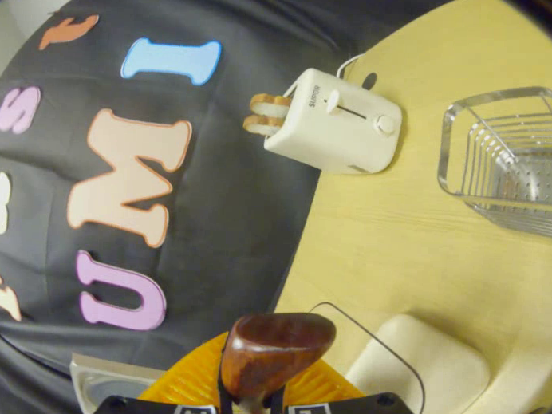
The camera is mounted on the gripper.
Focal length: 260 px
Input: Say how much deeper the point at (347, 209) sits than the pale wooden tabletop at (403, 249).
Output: Approximately 0.168 meters
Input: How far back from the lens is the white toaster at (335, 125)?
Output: Approximately 0.297 meters
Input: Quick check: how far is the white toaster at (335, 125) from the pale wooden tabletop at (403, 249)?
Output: Approximately 0.192 meters
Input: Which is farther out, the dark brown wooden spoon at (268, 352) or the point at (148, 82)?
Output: The point at (148, 82)
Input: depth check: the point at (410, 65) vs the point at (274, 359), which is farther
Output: The point at (410, 65)
